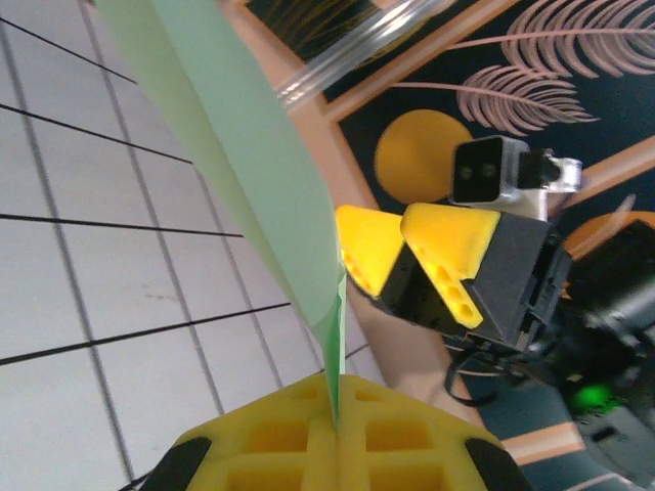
Operator: Tell me how far into the scene pixel column 417, row 319 sits, measured from the camera. (in cm)
Robot: approx. 25.4 cm
Operator: Tell me how far into the scene pixel column 73, row 324 sits, measured from the camera. (in cm)
Robot: approx. 28.3 cm
Operator: Tell me how far into the scene pixel column 69, row 378 sits, measured from the camera. (in cm)
Robot: approx. 26.4 cm
Operator: Tell me how far into the scene pixel column 400, row 244 sits, measured from the camera. (in cm)
Robot: approx. 26.2 cm
Operator: Tell me how far into the scene pixel column 539, row 443 sits, measured from the camera. (in cm)
Robot: approx. 65.1 cm
Operator: Tell me how far into the scene pixel column 385, row 249 sits, measured from the camera. (in cm)
Robot: approx. 25.6 cm
